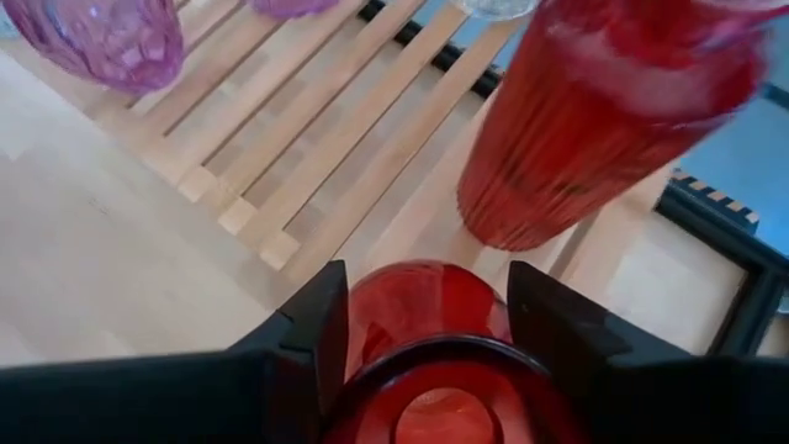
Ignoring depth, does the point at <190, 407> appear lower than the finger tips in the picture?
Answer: Yes.
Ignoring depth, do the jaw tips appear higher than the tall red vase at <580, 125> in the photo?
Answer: No.
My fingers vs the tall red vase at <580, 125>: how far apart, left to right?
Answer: From here, 37 mm to the right.
